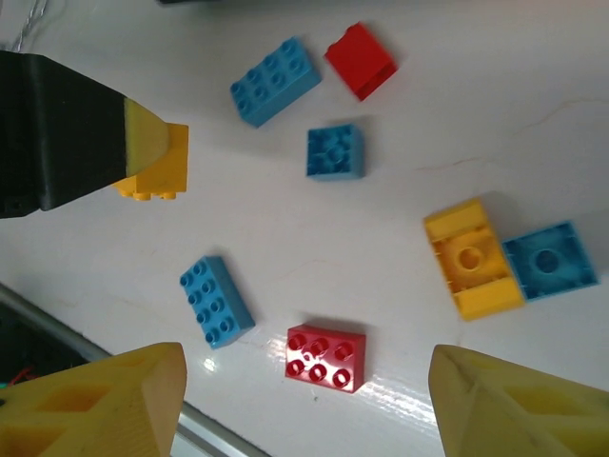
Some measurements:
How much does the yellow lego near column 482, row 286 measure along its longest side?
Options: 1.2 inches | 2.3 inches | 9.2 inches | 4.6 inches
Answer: 2.3 inches
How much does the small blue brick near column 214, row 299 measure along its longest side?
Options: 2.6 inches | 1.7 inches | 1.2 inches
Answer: 2.6 inches
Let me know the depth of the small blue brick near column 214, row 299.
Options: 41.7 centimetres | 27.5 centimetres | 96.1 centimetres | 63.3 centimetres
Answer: 27.5 centimetres
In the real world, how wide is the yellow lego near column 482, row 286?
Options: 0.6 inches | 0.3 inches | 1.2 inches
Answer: 1.2 inches
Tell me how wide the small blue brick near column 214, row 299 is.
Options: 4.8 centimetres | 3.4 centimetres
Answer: 3.4 centimetres
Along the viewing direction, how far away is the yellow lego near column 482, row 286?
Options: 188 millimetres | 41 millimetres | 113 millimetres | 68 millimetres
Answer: 188 millimetres
